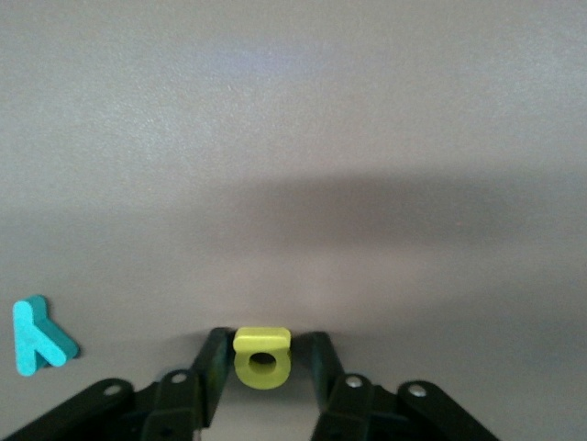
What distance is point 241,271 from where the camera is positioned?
15.0 centimetres

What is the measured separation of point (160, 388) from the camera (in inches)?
4.38

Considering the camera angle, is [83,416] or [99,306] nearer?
[83,416]

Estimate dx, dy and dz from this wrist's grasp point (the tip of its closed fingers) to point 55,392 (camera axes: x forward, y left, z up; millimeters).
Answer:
(0, 101, -20)

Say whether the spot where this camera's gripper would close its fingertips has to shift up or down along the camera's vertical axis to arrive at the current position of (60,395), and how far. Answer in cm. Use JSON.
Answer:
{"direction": "down", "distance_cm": 2.1}

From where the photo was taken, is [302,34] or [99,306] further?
[99,306]

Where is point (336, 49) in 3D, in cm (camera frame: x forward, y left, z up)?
(13.4, -1.5, 6.5)

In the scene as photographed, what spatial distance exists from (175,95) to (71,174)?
0.181 ft

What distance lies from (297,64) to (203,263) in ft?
0.29

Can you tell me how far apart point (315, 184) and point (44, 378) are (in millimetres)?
154

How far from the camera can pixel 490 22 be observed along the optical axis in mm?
130

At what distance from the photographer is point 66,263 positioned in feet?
0.50

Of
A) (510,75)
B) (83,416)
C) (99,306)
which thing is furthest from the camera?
(99,306)

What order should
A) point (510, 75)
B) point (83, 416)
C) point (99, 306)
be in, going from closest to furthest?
point (83, 416), point (510, 75), point (99, 306)

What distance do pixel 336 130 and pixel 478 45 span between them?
0.201ft

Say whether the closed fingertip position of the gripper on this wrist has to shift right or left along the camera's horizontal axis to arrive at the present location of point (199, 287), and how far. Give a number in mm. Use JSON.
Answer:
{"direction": "left", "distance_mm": 31}

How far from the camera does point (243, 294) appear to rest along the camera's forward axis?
0.15m

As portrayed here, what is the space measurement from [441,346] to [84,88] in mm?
182

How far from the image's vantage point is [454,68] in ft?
0.44

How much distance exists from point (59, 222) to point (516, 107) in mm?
192

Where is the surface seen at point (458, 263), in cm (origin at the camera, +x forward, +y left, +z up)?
(14.6, -6.7, -1.7)

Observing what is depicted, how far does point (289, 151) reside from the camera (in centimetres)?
14.1

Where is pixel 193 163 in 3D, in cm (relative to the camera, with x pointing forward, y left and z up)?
(14.3, 4.1, 2.4)

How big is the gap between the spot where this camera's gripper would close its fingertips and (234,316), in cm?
2.6

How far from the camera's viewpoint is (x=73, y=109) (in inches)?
5.57

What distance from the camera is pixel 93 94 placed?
14.0 cm
